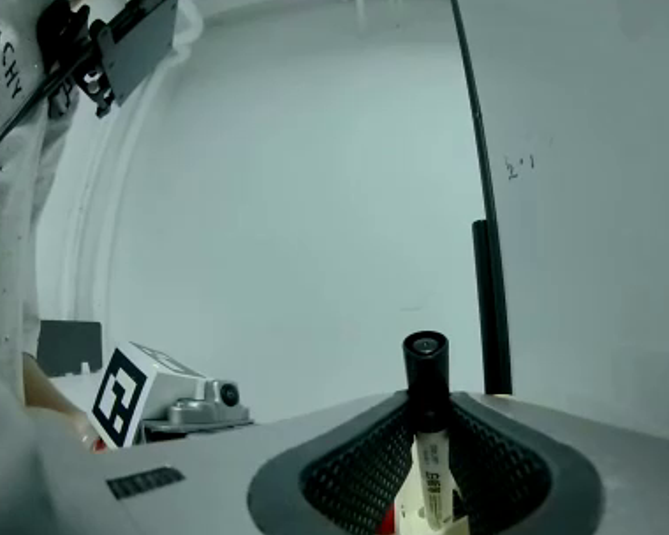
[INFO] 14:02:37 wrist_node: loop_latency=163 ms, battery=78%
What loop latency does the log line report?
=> The log line reports a loop latency of 163 ms.
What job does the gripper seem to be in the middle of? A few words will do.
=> Holding a marker at a whiteboard
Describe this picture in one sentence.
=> A gripper holds a black-capped marker in front of a large pale board, with a white cube bearing a black square pattern off to the left.
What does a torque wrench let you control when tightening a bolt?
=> How much turning force is applied
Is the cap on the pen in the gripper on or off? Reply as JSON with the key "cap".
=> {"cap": "on"}
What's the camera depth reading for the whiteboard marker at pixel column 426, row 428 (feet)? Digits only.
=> 0.3
